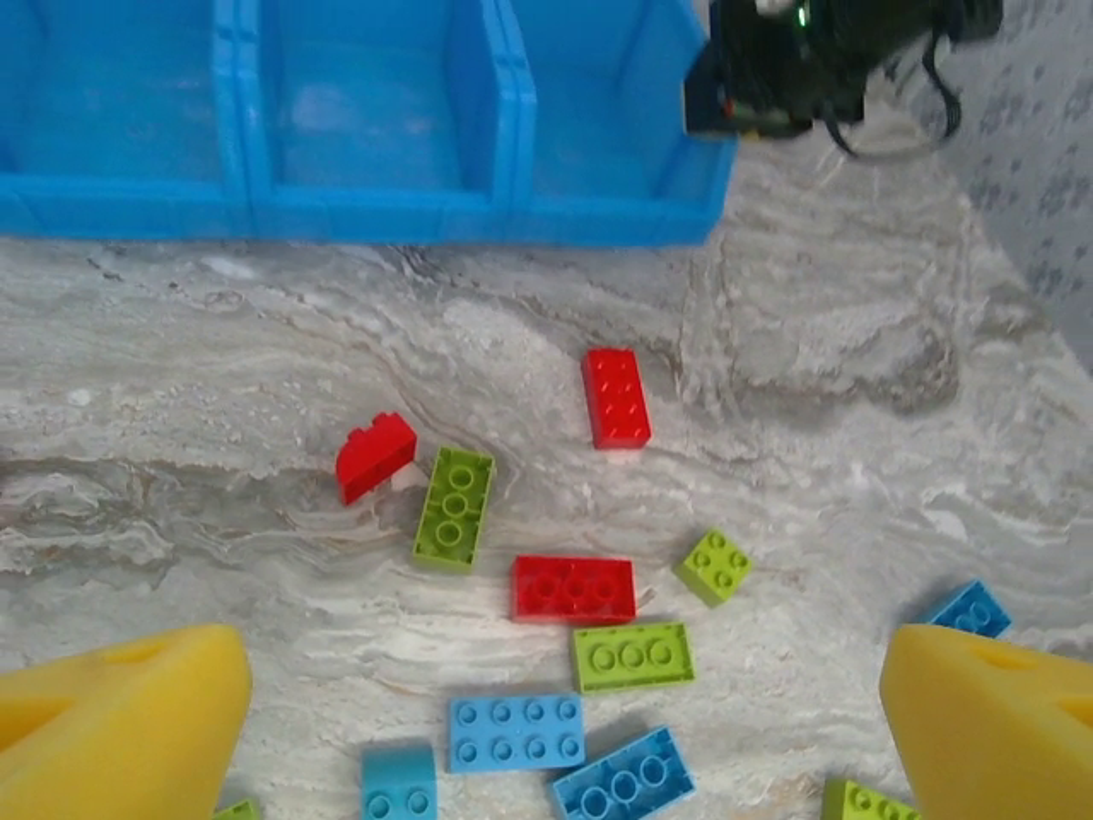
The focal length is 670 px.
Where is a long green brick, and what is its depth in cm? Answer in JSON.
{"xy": [617, 658], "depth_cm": 34.9}
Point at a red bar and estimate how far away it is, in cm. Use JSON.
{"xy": [555, 590], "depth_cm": 35.0}
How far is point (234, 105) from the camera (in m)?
0.346
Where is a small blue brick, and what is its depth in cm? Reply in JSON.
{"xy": [533, 730], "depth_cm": 31.5}
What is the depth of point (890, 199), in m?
0.625
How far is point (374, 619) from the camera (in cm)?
33.9
